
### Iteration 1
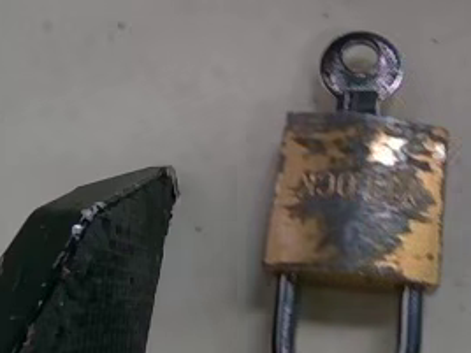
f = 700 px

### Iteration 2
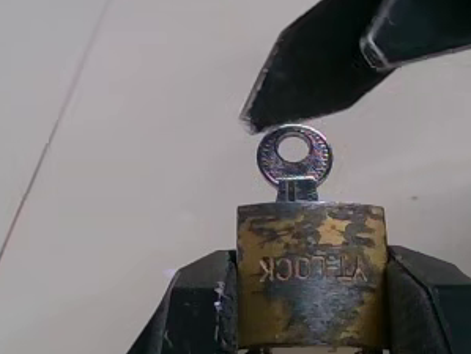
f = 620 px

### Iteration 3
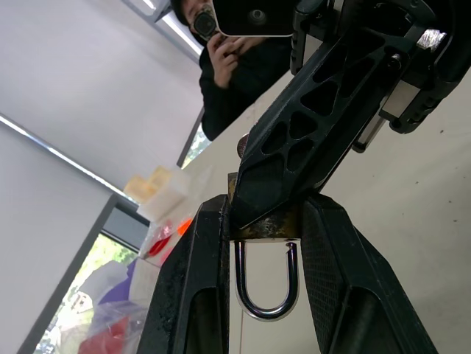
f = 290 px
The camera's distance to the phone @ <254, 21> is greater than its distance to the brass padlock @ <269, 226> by 5 centimeters.
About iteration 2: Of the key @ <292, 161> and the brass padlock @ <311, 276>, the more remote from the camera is the key.
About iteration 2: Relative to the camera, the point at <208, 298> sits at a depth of 8 centimeters.
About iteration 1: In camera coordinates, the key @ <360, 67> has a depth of 11 centimeters.
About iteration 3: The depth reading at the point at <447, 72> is 9 centimeters.
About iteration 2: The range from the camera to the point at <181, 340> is 7 centimeters.
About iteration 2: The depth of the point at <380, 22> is 9 centimeters.
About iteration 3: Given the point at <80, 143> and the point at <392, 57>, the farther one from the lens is the point at <80, 143>.
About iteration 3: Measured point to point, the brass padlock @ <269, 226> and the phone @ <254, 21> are 10 centimeters apart.
